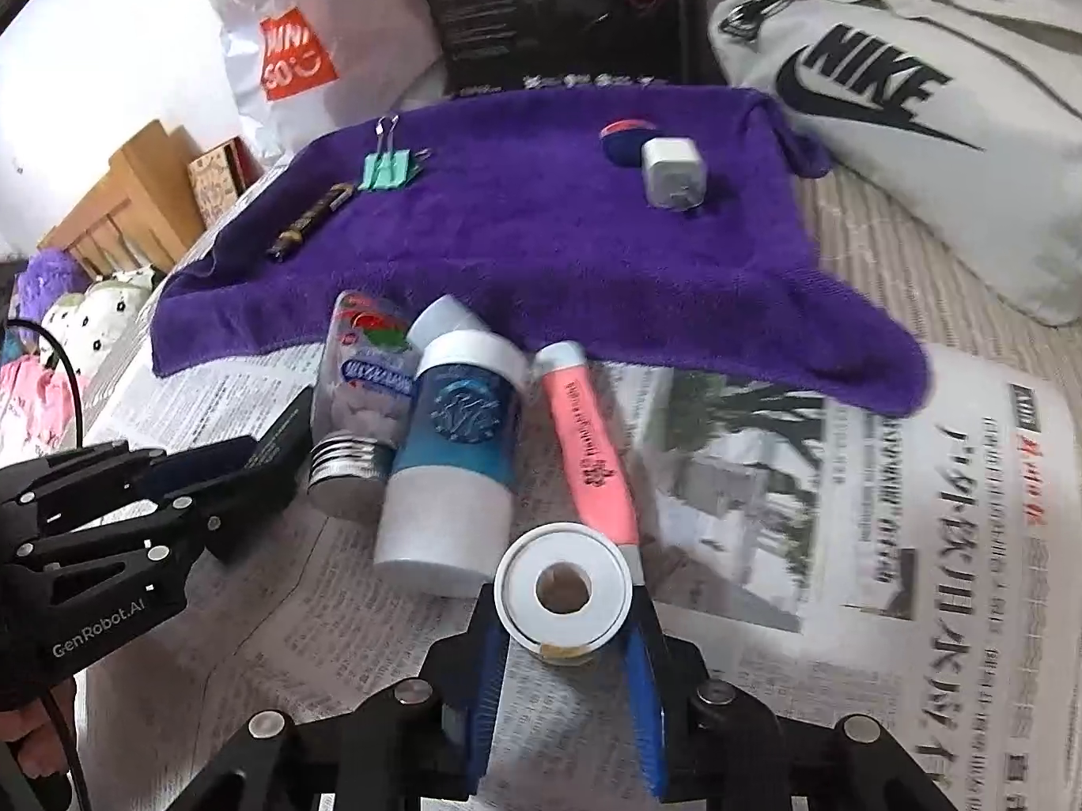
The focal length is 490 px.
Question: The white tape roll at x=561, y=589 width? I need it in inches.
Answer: 1.2 in

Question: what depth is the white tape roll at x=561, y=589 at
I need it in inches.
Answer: 4.2 in

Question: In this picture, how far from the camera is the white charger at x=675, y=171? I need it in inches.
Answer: 7.5 in

